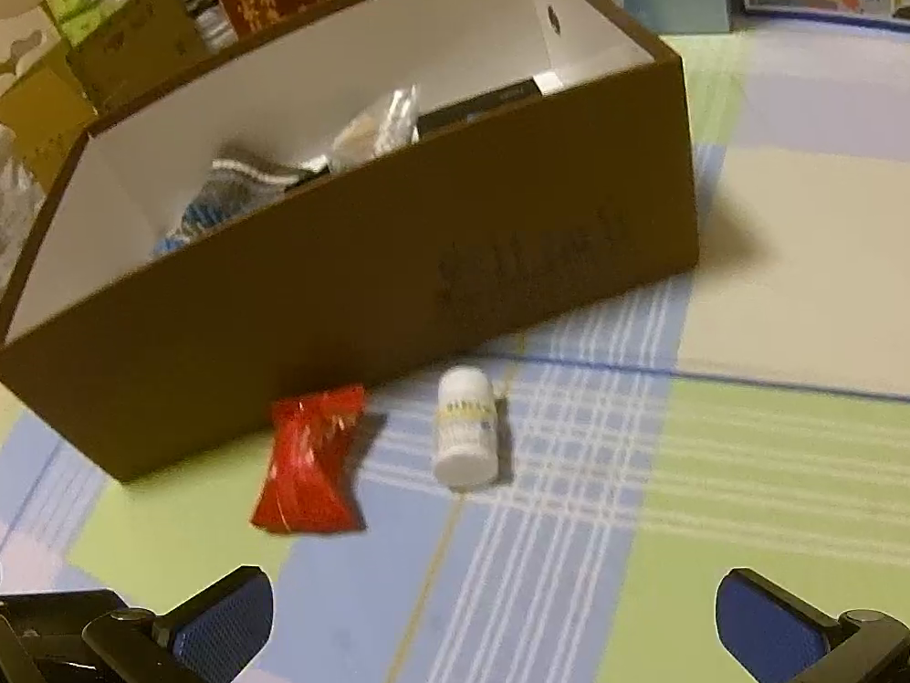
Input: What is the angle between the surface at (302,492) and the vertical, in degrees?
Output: 50
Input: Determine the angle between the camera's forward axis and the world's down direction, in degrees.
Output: 44
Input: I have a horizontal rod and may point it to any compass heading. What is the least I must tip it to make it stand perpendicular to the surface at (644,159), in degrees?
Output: 0
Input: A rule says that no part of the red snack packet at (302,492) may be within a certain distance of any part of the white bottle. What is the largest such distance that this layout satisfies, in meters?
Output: 0.039
